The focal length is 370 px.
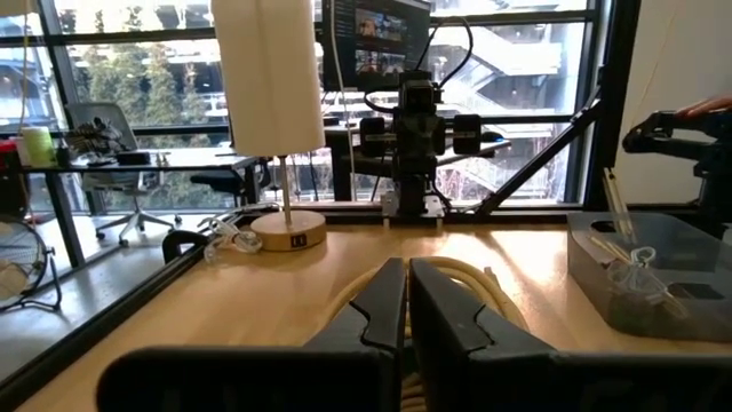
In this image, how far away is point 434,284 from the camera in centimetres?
8.5

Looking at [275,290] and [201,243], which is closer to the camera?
[275,290]

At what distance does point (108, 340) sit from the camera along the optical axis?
41.3 cm

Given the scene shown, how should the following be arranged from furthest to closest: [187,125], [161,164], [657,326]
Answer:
[187,125]
[161,164]
[657,326]

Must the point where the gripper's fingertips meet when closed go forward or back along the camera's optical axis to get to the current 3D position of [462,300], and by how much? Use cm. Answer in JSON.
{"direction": "back", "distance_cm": 3.3}

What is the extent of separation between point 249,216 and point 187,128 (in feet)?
10.872

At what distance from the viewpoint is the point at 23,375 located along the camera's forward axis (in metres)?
0.342

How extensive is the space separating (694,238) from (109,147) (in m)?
3.096

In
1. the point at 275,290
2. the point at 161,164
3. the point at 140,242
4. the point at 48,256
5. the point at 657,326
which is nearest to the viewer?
the point at 657,326

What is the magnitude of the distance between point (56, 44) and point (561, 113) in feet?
15.788

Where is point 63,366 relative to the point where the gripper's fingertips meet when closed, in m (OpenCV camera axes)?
(-0.318, 0.139, 0.259)

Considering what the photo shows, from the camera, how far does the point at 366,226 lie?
0.767 metres

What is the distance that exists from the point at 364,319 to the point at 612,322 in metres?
0.450

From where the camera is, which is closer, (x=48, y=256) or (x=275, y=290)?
(x=275, y=290)

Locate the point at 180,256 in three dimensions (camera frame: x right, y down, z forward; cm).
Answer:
(-31.0, 7.7, 60.2)

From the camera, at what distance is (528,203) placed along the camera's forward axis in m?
0.811

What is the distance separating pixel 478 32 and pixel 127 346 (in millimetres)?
3675

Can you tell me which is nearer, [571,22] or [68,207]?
[68,207]

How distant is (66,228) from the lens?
254.9 centimetres

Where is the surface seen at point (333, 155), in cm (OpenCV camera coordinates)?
(-12.6, -19.0, 128.9)

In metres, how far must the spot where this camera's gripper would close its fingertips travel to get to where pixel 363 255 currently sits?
0.517

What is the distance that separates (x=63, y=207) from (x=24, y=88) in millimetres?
1883

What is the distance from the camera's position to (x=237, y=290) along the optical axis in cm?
52.0

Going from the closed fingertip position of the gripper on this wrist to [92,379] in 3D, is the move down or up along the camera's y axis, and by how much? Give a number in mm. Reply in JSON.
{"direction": "down", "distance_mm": 145}

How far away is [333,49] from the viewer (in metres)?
1.246

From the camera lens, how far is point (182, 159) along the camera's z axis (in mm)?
2115

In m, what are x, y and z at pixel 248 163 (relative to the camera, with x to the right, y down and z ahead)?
(-0.687, -0.266, 2.101)
